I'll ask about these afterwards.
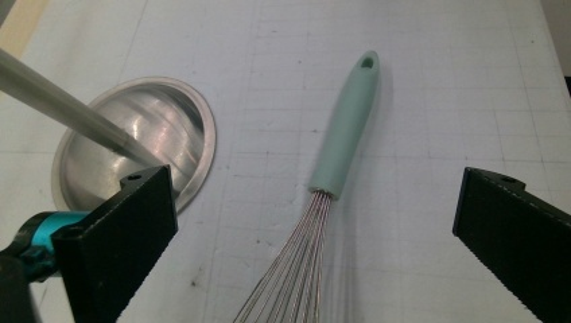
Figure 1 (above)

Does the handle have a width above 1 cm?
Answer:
Yep.
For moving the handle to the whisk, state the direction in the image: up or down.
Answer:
Down.
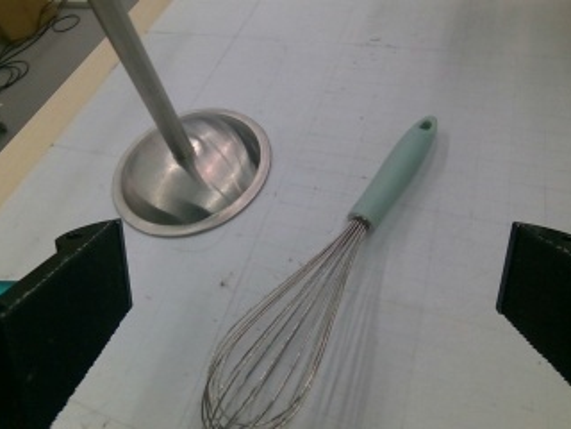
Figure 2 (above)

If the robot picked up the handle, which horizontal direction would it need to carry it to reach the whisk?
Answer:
Left.
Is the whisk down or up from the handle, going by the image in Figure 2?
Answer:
Down.
